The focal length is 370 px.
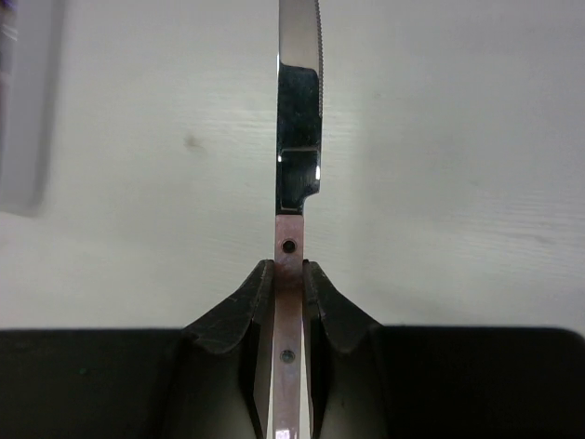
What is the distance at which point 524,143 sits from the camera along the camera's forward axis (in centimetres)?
21.9

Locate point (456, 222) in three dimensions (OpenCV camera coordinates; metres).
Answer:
(0.103, 0.002, 0.231)

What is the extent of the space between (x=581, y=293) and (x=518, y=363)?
0.24 m

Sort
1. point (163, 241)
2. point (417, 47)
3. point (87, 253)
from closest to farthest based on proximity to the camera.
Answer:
point (417, 47)
point (163, 241)
point (87, 253)

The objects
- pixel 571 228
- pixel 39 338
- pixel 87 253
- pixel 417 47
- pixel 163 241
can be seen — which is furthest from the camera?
pixel 87 253

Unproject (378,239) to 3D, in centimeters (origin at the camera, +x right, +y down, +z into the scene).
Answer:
(5.7, 1.3, 24.4)

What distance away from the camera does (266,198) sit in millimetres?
265

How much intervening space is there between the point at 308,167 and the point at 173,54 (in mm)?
207

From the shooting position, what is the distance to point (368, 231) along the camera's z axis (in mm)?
246

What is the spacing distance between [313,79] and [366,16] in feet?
0.47

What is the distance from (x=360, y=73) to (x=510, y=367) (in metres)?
0.24

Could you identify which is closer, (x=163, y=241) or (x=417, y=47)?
(x=417, y=47)

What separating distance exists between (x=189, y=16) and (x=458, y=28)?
0.19m

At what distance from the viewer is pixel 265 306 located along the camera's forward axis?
3.84 inches

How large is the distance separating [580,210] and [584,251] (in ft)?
0.08

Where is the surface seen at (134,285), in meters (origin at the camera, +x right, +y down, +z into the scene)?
(-0.130, 0.054, 0.299)

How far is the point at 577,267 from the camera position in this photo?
0.701 feet

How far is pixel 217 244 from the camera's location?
0.28 m

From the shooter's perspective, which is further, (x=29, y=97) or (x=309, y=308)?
(x=29, y=97)

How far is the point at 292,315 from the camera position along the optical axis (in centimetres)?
15.2

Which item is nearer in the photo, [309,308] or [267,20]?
[309,308]

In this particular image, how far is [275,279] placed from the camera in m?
0.15

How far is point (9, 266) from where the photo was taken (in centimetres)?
33.7
